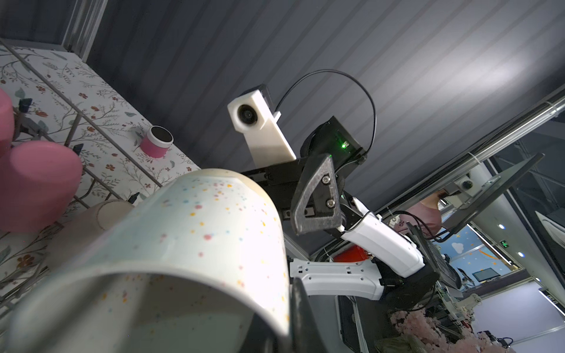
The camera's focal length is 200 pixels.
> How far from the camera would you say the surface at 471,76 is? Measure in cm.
Roughly 51.0 cm
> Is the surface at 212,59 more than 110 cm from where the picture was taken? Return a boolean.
False
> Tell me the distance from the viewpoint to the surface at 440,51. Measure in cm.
Roughly 49.5 cm
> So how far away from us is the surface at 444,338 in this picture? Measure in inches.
Roughly 75.6 in
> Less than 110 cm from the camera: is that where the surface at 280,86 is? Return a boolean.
True
